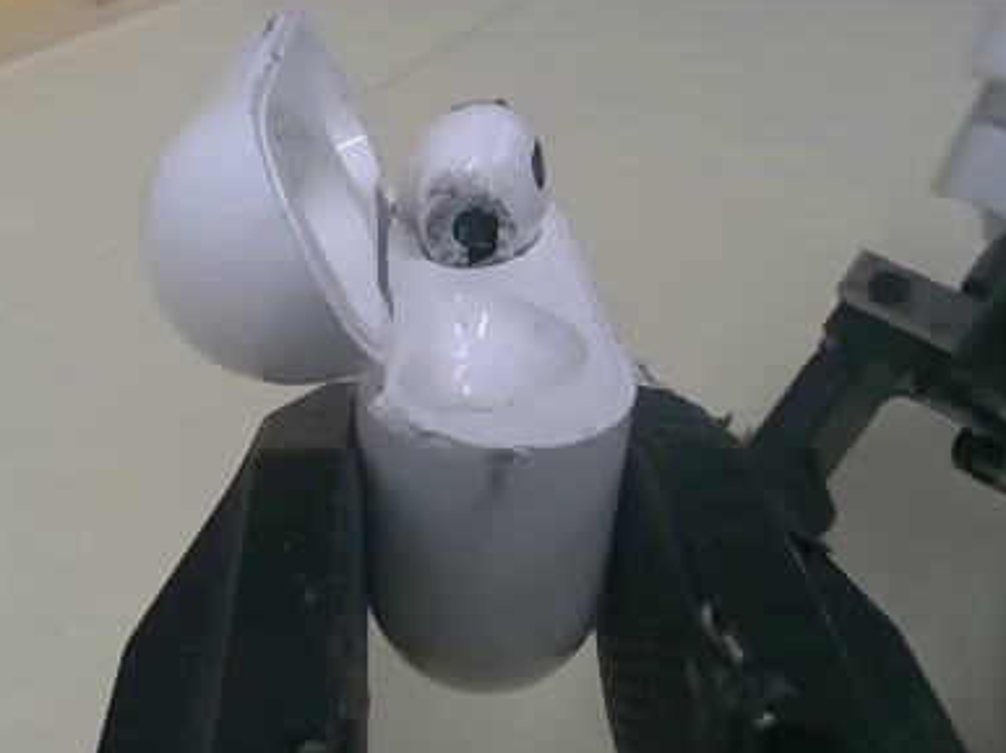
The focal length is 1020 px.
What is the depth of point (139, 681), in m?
0.063
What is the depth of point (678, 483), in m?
0.069
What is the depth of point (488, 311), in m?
0.078
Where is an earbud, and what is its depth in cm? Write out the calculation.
Location: (473, 199)
Edge pixels: (471, 105), (471, 264)
Size in the image = 264 − 105 = 159 px
Real size ≈ 1.4 cm
Distance = focal length × real size ÷ size in the image = 1020 × 1.4 ÷ 159 = 9.0 cm
